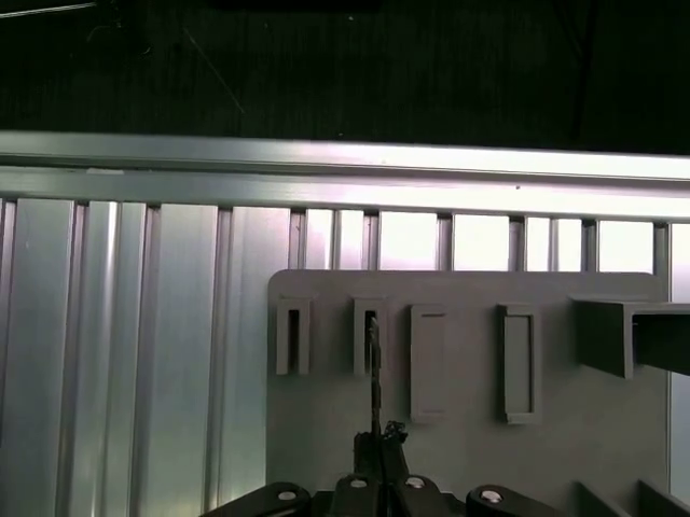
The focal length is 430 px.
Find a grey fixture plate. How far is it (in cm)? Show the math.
Position in the image: (507, 411)
Edges: (268, 387), (667, 392)
Apparent span = √((667 - 268)² + (392 - 387)²) = 399 px
Physical span ≈ 20.9 cm
Distance from the camera = focal length × physical span / apparent span = 430 × 20.9 / 399 = 22.5 cm
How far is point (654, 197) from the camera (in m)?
0.230
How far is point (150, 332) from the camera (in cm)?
22.2
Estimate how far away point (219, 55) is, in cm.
100.1
